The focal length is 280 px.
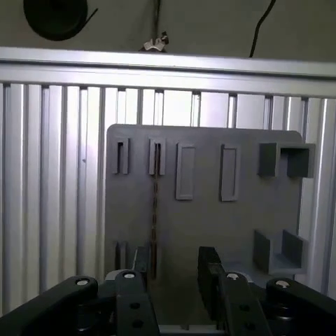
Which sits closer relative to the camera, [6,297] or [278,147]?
[278,147]

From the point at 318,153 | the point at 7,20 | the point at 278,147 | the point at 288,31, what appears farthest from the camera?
the point at 288,31

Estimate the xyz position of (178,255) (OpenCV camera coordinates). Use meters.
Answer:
(0.011, 0.093, 0.295)

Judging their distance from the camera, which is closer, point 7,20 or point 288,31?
point 7,20

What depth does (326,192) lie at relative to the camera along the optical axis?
1.032ft

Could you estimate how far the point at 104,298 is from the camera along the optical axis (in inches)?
4.02

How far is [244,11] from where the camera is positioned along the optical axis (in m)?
1.084

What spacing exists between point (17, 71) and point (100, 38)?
87.2 cm

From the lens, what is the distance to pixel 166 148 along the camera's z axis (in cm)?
28.5

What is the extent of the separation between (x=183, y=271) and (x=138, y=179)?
0.111m

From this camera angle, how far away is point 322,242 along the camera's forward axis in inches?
12.49

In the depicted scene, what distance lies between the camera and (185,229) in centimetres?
29.4

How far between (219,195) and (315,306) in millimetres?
200

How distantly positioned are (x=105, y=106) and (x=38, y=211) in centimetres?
13.2

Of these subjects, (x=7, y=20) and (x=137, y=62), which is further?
(x=7, y=20)

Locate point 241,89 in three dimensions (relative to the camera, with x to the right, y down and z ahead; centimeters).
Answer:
(7.7, -8.4, 29.9)

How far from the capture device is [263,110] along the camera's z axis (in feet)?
0.989

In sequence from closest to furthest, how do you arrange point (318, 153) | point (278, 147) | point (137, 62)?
point (278, 147)
point (137, 62)
point (318, 153)

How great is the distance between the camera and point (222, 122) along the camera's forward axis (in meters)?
0.298

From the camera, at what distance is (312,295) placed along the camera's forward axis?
0.336ft

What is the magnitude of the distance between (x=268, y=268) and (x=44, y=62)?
30.3cm

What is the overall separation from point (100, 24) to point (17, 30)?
32.0 centimetres

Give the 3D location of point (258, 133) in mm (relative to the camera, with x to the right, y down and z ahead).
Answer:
(95, -36, 296)
